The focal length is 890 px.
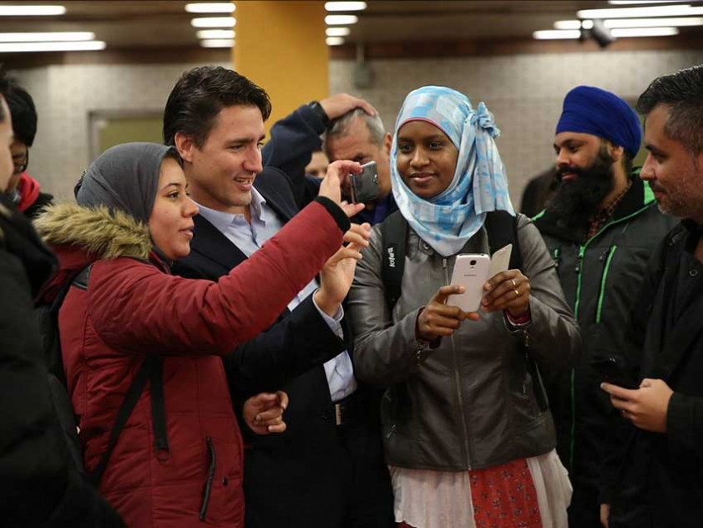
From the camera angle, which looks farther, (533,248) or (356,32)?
(356,32)

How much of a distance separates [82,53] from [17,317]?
10.5m

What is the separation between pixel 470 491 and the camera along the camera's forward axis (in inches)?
110

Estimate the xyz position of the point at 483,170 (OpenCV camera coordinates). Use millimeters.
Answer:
(444, -315, 3002)

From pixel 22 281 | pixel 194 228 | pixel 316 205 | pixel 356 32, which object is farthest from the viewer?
pixel 356 32

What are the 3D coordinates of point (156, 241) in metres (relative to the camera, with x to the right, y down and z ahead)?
(-0.52, -0.06, 2.37)

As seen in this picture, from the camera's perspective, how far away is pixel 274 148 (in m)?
3.49

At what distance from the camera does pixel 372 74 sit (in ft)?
37.6

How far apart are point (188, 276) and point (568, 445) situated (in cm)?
181

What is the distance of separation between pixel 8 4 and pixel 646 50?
762 cm

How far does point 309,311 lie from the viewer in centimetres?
249

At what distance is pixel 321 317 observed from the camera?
248cm

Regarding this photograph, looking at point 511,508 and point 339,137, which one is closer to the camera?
point 511,508

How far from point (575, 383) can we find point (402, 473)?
3.35ft

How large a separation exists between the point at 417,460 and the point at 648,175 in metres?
1.13

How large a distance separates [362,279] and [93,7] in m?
7.03

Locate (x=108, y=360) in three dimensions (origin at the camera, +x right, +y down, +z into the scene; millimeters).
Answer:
(-598, 238, 2205)

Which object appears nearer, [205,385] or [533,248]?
[205,385]

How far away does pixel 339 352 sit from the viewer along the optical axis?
253 cm

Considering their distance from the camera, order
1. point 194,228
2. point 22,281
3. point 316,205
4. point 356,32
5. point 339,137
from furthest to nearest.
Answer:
point 356,32, point 339,137, point 194,228, point 316,205, point 22,281

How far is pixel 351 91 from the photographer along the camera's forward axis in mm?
11500

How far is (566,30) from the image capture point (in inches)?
430

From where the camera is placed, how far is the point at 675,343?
252cm
